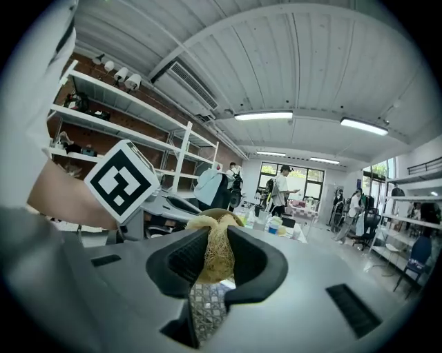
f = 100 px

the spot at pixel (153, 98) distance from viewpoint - 163 cm.
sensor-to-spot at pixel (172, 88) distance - 155 cm.
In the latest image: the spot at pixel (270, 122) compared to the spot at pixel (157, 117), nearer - The spot at pixel (157, 117).
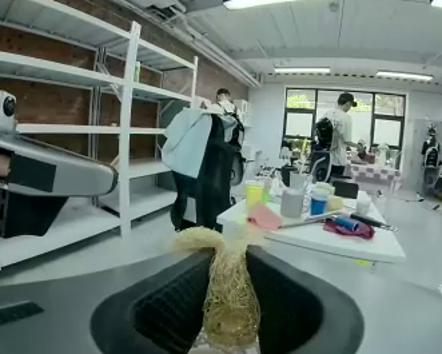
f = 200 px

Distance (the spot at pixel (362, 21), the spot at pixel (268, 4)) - 144 cm.
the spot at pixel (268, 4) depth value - 212 cm.
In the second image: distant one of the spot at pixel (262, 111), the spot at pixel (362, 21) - The spot at pixel (262, 111).
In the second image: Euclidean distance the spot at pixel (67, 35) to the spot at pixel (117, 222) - 182 cm.
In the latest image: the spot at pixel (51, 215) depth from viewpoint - 15 cm.
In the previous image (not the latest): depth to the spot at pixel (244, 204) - 502 cm.
